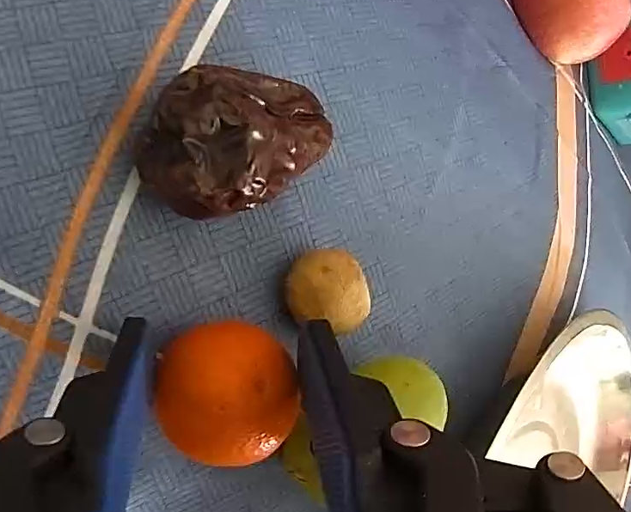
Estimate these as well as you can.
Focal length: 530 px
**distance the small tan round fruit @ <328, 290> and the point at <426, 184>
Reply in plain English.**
approx 2.8 inches

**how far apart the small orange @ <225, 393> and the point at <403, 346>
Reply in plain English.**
Looks like 3.5 inches.

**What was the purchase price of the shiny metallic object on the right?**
The price cannot be determined from the photo.

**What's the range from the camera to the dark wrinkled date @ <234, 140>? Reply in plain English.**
It's 4.4 inches away.

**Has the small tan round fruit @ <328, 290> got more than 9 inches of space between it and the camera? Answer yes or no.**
no

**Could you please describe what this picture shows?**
A dark two-jawed gripper is positioned around an orange fruit on a blue, striped fabric surface, with a dark brown wrinkled object, a small tan round item, a yellow-green item, a reddish round item and a shiny metallic object nearby.

